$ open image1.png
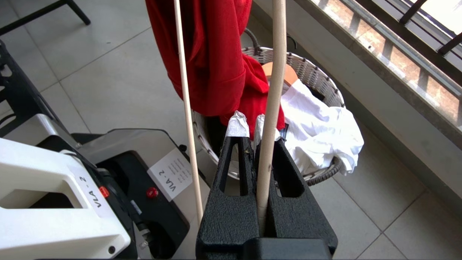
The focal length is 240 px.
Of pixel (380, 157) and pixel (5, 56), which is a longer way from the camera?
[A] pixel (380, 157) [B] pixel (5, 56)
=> [A]
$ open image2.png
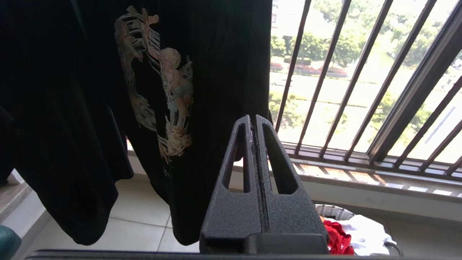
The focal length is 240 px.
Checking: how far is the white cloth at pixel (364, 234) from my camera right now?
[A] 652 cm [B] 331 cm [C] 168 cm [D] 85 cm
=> [D]
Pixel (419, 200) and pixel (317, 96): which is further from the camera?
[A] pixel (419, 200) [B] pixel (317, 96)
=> [A]
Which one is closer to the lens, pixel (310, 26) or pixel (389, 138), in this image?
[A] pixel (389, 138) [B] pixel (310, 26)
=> [B]
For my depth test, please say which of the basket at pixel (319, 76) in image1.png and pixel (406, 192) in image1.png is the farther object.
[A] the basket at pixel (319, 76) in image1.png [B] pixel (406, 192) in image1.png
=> [B]
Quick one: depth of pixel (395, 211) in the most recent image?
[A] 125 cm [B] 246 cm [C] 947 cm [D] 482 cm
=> [A]
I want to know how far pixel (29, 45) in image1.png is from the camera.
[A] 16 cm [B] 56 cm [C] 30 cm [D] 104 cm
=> [D]
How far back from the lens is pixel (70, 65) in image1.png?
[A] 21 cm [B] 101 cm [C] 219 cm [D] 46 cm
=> [B]
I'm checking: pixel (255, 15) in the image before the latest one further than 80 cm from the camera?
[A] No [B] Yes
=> [B]
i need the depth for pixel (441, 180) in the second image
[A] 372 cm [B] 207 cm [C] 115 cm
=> [C]
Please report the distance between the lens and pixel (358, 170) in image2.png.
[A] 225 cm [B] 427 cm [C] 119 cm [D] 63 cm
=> [C]
